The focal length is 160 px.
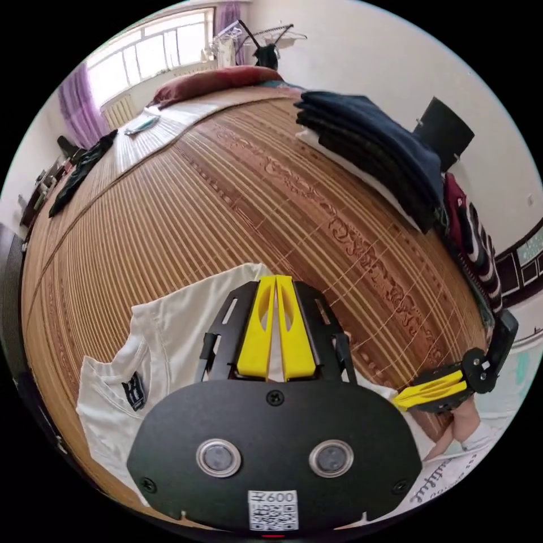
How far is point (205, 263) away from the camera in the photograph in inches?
9.29

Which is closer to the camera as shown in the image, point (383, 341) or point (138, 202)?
point (383, 341)

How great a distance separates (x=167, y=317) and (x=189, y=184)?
0.27 metres

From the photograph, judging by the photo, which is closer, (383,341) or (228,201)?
(383,341)

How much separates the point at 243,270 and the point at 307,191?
17.5 centimetres

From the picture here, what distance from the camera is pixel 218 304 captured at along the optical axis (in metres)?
0.22

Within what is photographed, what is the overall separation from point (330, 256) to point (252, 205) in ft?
0.51

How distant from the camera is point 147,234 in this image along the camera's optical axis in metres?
0.24

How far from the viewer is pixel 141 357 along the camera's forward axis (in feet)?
0.57

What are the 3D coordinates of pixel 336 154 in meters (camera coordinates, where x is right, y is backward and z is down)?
(0.131, -0.262, -0.254)

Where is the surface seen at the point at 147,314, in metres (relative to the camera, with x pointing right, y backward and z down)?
(-0.189, -0.192, 0.058)

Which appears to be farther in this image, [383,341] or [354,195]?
[354,195]

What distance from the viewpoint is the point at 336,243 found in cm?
23.3

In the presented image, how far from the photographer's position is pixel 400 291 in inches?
8.53

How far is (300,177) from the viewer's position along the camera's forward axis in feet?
0.85

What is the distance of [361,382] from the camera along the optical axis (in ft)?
0.64

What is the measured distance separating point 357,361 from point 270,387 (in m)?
0.22

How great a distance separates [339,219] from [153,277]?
322 mm

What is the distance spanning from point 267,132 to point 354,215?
0.949ft

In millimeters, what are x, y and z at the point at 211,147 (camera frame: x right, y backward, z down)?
(-144, -283, -296)

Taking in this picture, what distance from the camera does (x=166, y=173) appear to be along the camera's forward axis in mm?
282
